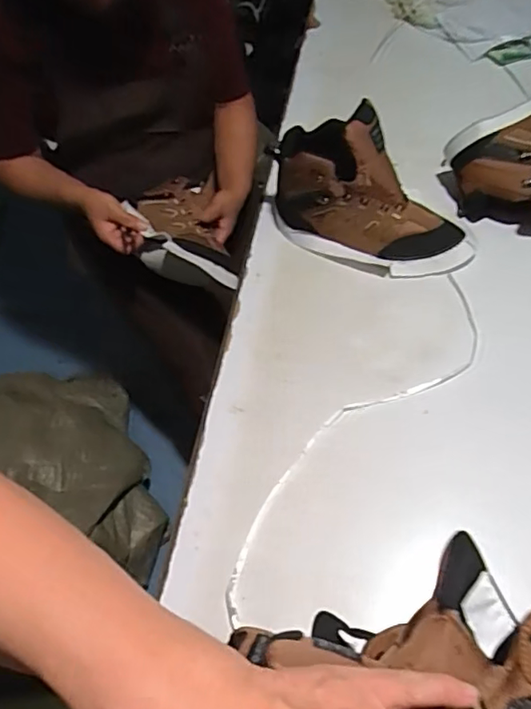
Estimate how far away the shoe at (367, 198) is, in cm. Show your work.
Edges: (296, 125), (407, 278)
Physical size parallel to the image plane: about 24.5 cm
Apparent size = sqrt((407 - 296)^2 + (278 - 125)^2) = 189 px
Focal length: about 560 px
Distance from the camera = focal length * physical size / apparent size = 560 * 24.5 / 189 = 72.6 cm
